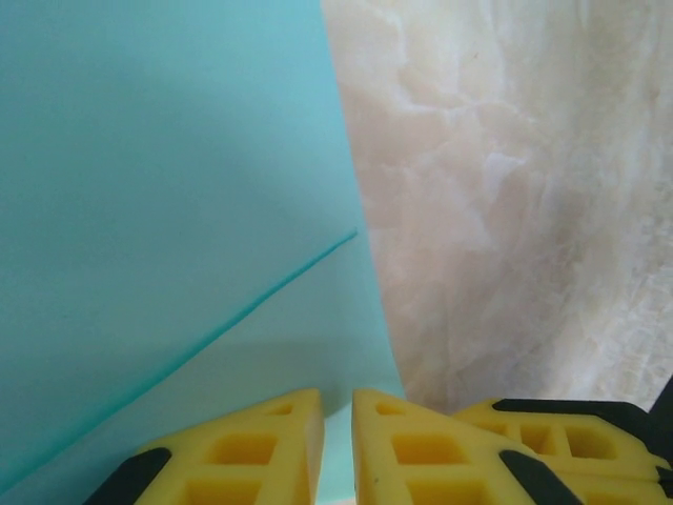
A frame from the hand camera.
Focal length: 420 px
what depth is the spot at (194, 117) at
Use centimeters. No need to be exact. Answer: Looks like 6 centimeters.
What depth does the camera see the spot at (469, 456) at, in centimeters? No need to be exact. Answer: Looks like 6 centimeters.
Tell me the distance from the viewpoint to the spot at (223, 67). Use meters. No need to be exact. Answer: Its depth is about 0.06 meters.
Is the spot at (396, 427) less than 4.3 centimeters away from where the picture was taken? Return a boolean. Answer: False
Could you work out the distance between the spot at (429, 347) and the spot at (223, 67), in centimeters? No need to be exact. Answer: Roughly 9 centimeters.
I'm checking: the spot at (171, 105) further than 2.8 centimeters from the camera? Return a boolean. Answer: True
